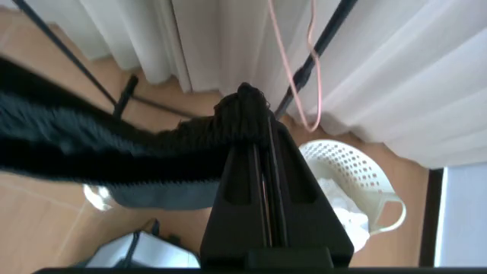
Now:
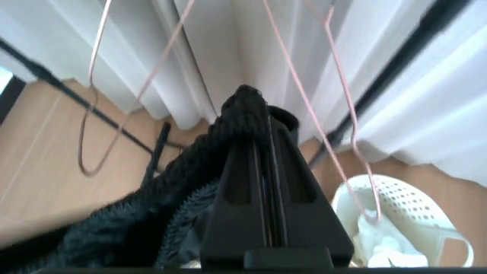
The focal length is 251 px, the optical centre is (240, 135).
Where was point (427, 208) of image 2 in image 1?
[374, 175]
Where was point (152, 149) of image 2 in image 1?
[116, 100]
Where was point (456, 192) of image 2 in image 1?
[400, 169]
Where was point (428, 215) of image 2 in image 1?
[375, 181]
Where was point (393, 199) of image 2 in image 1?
[347, 168]
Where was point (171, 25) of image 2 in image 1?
out of view
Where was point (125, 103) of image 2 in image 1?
[92, 47]
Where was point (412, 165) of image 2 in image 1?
[367, 142]
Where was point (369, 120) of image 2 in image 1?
[335, 86]
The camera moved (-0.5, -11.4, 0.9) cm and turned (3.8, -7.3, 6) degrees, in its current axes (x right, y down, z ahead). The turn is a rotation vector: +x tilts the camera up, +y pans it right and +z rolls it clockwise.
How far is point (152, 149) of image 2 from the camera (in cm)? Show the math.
Same point in image 1: (116, 100)
Lens distortion: small
With the camera's turn undone = (116, 100) rotated by (-3.8, 7.3, -6) degrees = (152, 129)
Shift in y = 129 - 149 = -20 px
Pixels from centre = 129 - 135 = -6 px
Depth = (focal length * move down - pixels from centre * move ahead) / shift = (251 * (-11.4) - (-6) * 0.9) / (-20) = (-2861.4 - (-5.4)) / (-20) = -2856 / (-20) = 142.8 cm
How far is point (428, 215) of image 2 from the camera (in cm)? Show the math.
Same point in image 1: (375, 181)
Lens distortion: small
With the camera's turn undone = (375, 181) rotated by (-3.8, 7.3, -6) degrees = (427, 185)
Shift in y = 185 - 215 = -30 px
Pixels from centre = 185 - 135 = 50 px
Depth = (focal length * move down - pixels from centre * move ahead) / shift = (251 * (-11.4) - 50 * 0.9) / (-30) = (-2861.4 - 45) / (-30) = -2906.4 / (-30) = 96.9 cm
